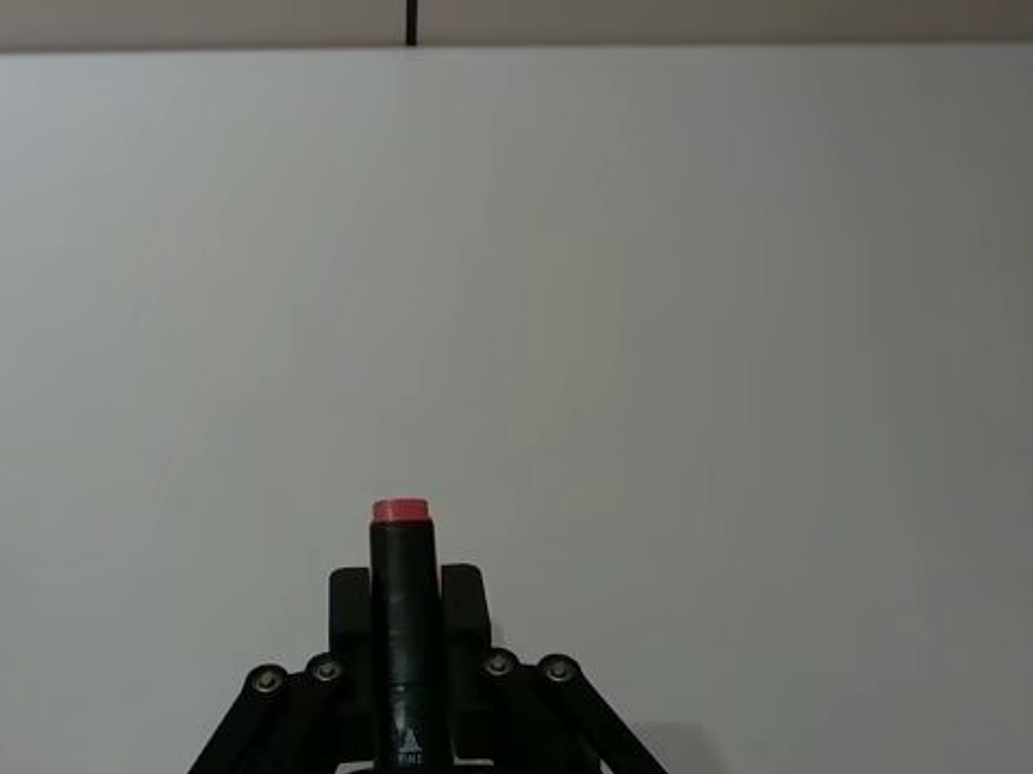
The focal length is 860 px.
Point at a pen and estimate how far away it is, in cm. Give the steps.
Position in the image: (403, 622)
Opposite edges: (374, 635), (441, 632)
Apparent size = √((441 - 374)² + (635 - 632)²) = 67 px
Actual size ≈ 1.2 cm
Distance from the camera = focal length · actual size / apparent size = 860 · 1.2 / 67 = 15.4 cm
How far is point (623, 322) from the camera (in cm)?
31.3
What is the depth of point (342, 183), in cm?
34.2
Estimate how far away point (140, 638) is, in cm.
25.6
